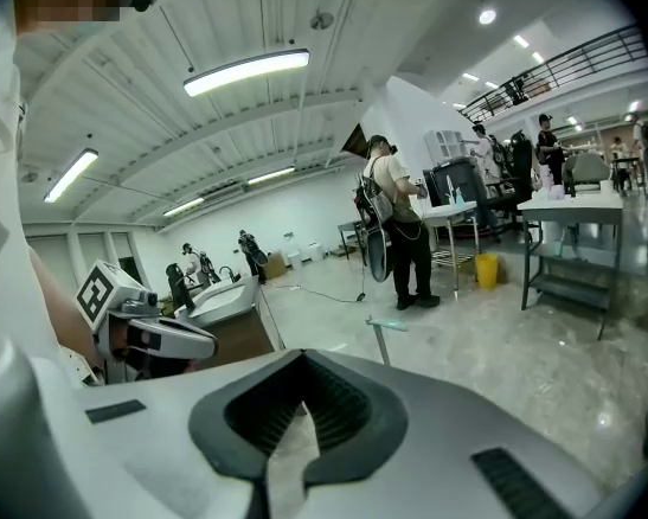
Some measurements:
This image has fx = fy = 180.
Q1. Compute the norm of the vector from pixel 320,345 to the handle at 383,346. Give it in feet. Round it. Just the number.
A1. 4

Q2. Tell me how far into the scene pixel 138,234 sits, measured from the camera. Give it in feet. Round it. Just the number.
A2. 10

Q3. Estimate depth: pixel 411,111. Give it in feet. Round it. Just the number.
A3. 9

